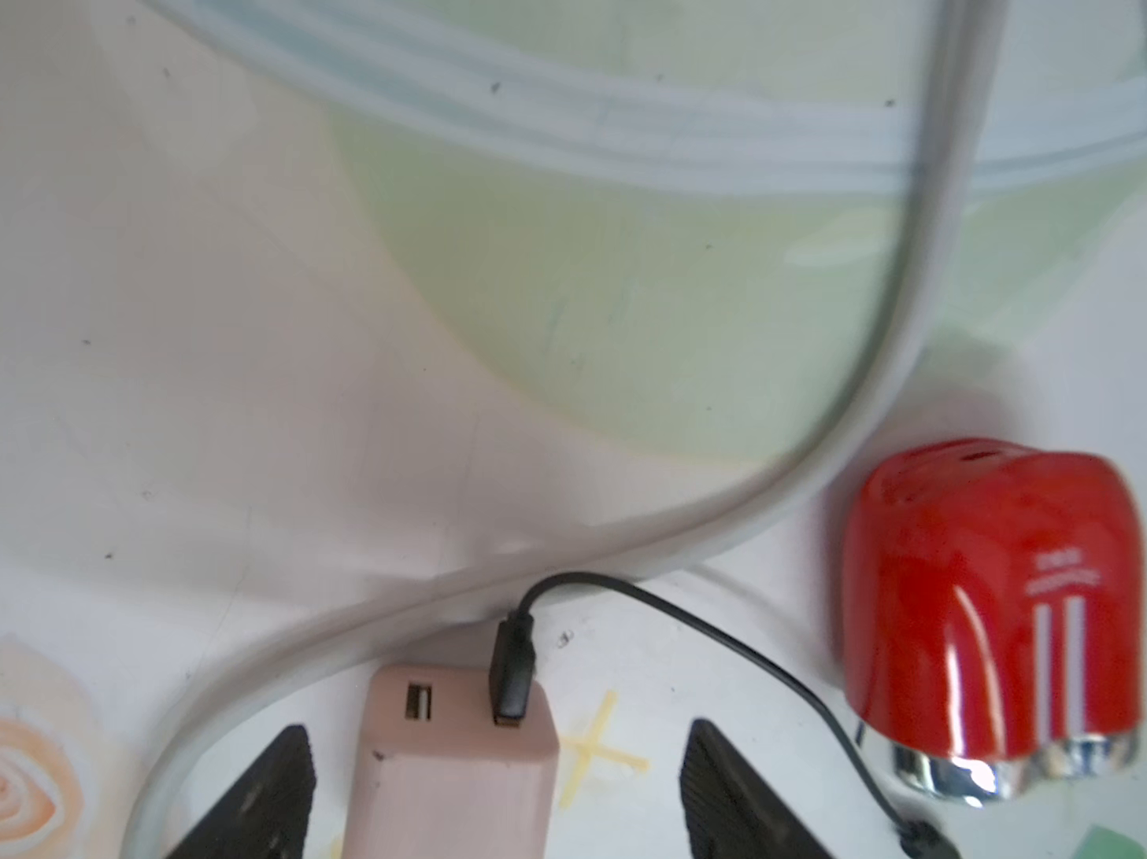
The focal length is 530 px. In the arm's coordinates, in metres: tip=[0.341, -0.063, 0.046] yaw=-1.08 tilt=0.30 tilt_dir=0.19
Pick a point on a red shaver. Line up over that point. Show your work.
Red shaver: at (994, 542)
Spot straight below the gripper: (497, 700)
Gap right in the picture ≈ 0.097 m
Gap up in the picture ≈ 0.032 m
Picture right, in the arm's axes = (cos(yaw), sin(yaw)) = (cos(-1.08), sin(-1.08)) = (0.471, -0.882)
Picture up, in the arm's axes = (-sin(yaw), cos(yaw)) = (0.882, 0.471)
Move = gap right · picture right + gap up · picture up = 0.097 · (0.471, -0.882) + 0.032 · (0.882, 0.471) = (0.074, -0.070) m
Goal = tip + move = (0.341, -0.063) + (0.074, -0.070) = (0.415, -0.133) m
Length of the move = √(0.074² + (-0.070)²) = 0.102 m
Lined up to begin with (within 0.02 m)? 0.102 ≥ 0.02, so no
